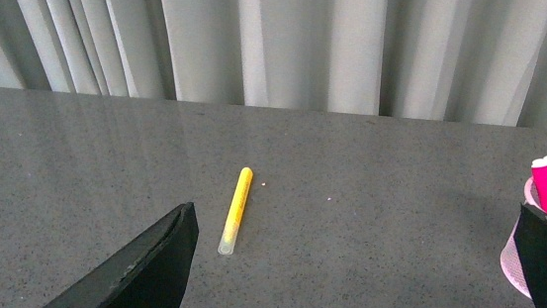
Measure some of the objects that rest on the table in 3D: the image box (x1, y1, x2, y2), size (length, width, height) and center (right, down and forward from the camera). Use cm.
- yellow marker: [218, 167, 253, 255]; [12.3, 1.7, 1.6]; [-4.1, 6.2, 46.8] cm

